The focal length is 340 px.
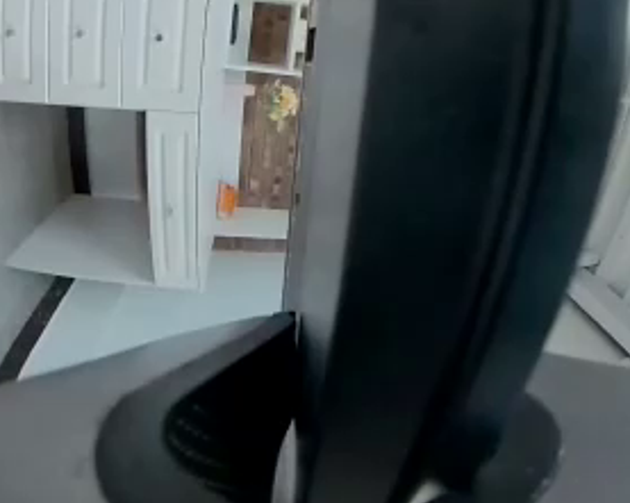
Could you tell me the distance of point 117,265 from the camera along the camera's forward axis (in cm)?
117.7

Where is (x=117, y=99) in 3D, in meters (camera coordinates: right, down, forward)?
(-0.542, -0.380, 0.783)

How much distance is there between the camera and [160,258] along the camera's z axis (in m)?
1.079

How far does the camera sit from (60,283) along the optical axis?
1449 millimetres

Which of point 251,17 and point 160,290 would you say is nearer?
point 251,17

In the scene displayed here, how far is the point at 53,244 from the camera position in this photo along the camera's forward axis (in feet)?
3.900

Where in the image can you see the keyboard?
(453, 28)

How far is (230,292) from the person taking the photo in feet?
5.429

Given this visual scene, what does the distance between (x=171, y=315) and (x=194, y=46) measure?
3.694 ft

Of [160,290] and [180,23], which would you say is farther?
[160,290]

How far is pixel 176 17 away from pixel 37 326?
52.04 inches

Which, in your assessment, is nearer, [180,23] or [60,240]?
[180,23]

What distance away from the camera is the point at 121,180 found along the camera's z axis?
1.526m

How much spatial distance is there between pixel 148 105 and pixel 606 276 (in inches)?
97.94

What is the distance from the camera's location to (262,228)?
1.557 meters

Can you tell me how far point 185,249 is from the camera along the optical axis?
3.512 ft

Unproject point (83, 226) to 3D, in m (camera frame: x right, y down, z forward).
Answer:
(-0.985, -0.059, 1.323)

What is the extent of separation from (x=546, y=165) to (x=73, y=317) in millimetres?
1693
